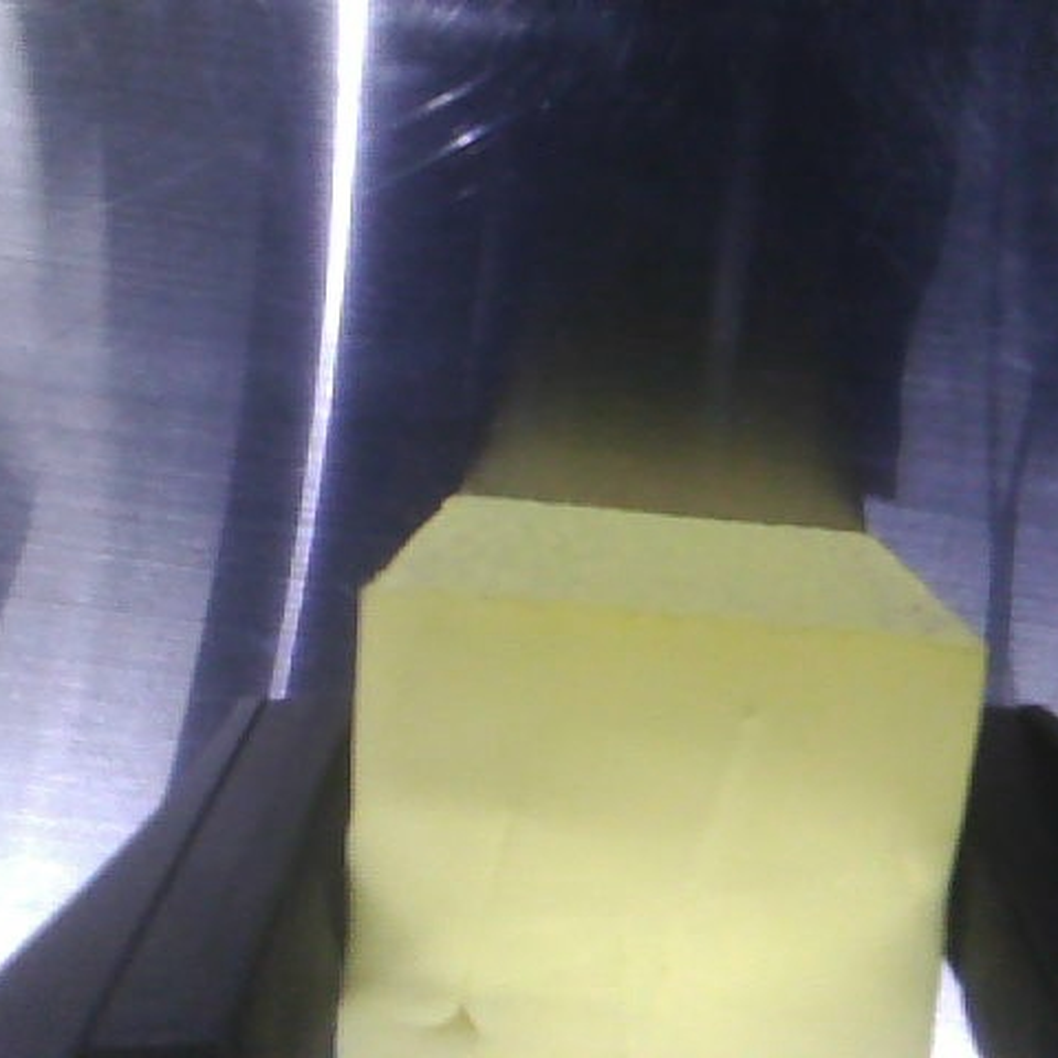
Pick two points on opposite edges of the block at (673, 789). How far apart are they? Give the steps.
Physical span ≈ 4.9 cm
Edges: (354, 774), (964, 804)
Span in the image = √((964 - 354)² + (804 - 774)²) = 611 px
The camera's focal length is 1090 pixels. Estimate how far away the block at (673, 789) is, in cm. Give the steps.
Distance = focal length · physical span / span in the image = 1090 · 4.9 / 611 = 8.7 cm
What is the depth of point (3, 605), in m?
0.15
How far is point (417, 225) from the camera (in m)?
0.14
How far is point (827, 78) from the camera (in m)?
0.14
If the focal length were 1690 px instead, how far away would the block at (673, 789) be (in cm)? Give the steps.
Distance = focal length · physical span / span in the image = 1690 · 4.9 / 611 = 13.6 cm
